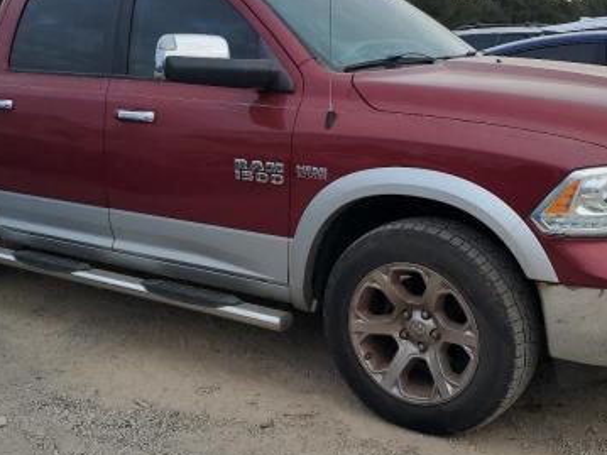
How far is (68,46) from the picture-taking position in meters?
4.79

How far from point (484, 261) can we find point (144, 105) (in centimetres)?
185

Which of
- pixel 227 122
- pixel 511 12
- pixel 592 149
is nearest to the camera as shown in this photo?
pixel 592 149

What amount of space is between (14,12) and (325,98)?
2345 mm

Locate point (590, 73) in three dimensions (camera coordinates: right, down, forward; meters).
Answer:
(1.25, -0.67, 3.92)

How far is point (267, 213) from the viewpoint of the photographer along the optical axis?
153 inches

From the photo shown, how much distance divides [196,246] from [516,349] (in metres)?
1.59

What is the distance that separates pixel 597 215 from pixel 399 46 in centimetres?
158

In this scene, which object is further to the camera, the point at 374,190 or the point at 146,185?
the point at 146,185

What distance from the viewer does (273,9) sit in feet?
13.3

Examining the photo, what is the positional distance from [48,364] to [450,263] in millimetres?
2211

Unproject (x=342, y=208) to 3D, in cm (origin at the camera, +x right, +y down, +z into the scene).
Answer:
(16, -8, 368)

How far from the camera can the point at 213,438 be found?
3678 millimetres

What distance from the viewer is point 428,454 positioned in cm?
349

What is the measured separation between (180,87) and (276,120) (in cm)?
63

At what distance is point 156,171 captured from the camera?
13.9 feet

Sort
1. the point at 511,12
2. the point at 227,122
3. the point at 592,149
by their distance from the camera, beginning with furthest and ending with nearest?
the point at 511,12 > the point at 227,122 > the point at 592,149

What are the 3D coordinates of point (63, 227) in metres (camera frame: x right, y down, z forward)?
(-1.29, 0.00, 4.81)

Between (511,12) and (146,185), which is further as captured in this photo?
(511,12)

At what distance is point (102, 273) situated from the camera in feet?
15.0

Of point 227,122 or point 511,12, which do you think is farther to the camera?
point 511,12

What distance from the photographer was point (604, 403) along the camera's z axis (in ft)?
12.8

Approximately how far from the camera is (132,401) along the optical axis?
4.04 meters
